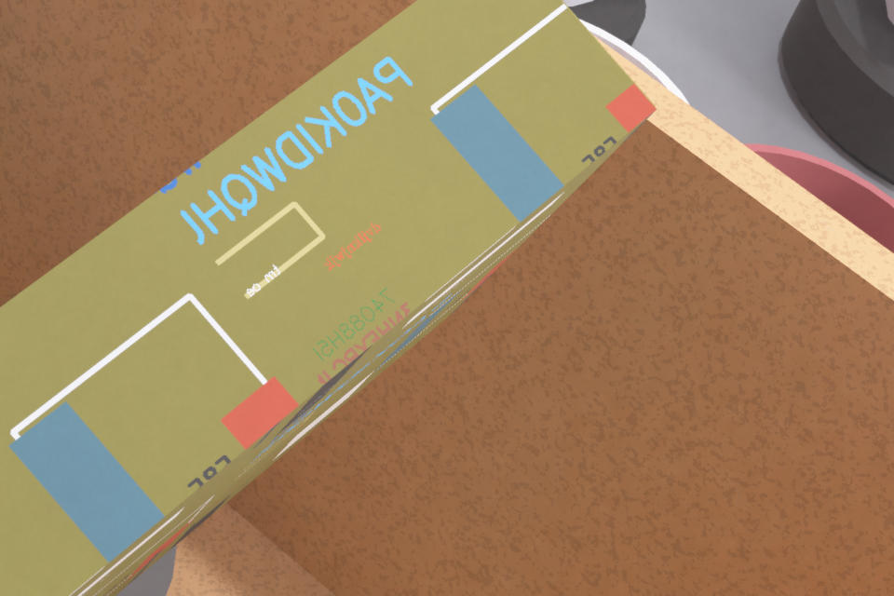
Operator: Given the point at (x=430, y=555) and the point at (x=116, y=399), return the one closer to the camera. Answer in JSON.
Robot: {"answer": "point at (x=116, y=399)"}
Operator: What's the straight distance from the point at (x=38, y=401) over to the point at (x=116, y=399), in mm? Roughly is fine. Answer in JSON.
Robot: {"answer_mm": 11}
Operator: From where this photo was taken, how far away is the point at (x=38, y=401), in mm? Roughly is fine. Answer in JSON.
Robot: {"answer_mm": 315}
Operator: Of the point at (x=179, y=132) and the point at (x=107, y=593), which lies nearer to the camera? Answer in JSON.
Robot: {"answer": "point at (x=107, y=593)"}
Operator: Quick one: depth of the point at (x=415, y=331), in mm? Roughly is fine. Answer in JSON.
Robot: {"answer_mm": 401}
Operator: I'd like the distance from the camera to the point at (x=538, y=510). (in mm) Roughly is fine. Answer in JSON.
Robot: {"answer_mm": 519}
